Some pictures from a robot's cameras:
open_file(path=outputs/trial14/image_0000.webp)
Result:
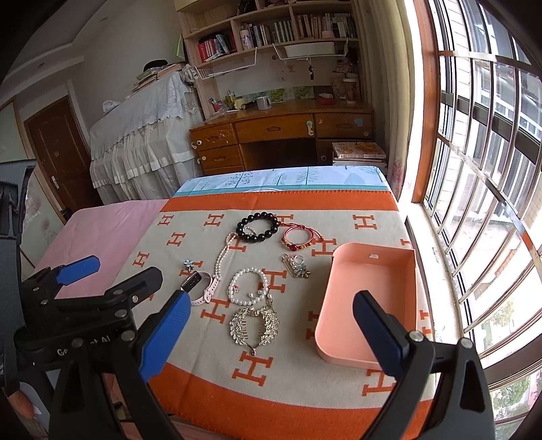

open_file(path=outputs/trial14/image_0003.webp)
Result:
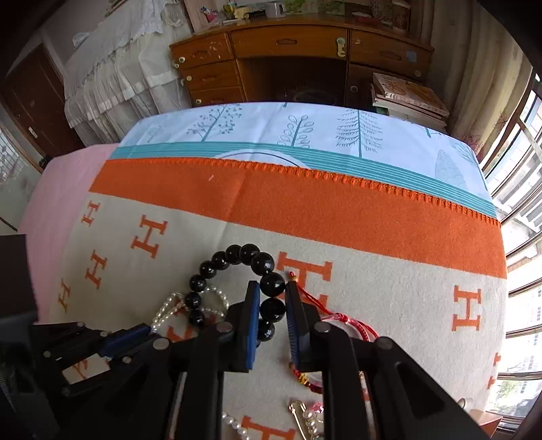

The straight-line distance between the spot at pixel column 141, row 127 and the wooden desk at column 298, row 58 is 0.750 metres.
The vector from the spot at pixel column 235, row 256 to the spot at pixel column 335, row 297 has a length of 0.086 metres.
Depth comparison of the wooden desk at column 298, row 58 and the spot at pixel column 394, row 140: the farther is the wooden desk at column 298, row 58.
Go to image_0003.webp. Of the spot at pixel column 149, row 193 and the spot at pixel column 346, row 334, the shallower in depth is the spot at pixel column 346, row 334.
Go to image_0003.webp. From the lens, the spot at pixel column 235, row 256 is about 0.162 metres away.
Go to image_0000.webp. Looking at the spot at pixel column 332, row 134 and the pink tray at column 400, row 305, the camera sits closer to the pink tray at column 400, row 305.
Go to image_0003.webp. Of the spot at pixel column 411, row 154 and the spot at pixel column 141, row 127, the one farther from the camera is the spot at pixel column 141, row 127.
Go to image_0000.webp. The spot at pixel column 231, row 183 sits 0.630 metres from the camera.
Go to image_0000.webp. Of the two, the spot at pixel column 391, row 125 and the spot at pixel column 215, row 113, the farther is the spot at pixel column 215, row 113.
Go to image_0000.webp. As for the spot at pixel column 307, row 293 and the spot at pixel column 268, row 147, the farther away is the spot at pixel column 268, row 147.
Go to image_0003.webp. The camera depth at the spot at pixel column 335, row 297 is 0.154 metres.
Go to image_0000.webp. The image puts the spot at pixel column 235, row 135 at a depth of 1.212 metres.
